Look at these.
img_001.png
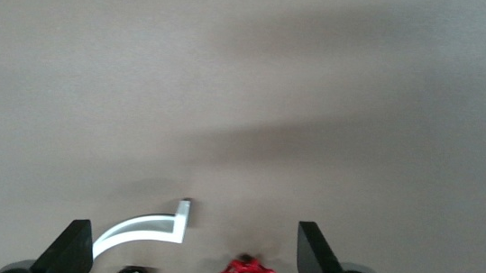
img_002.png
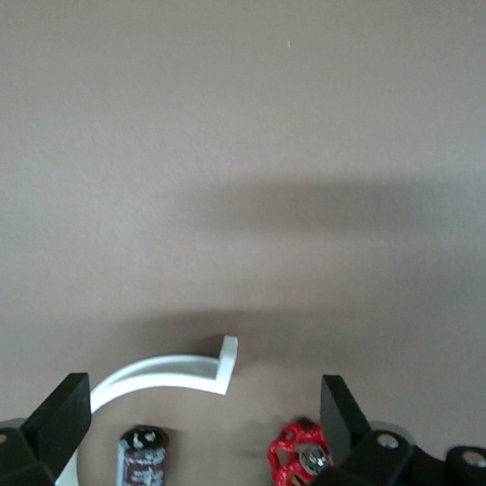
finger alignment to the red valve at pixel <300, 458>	right 4.9 cm; down 6.0 cm
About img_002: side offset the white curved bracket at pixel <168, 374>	left 2.5 cm
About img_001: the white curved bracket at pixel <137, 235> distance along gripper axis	10.9 cm
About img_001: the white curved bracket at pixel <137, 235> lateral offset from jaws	left 5.3 cm
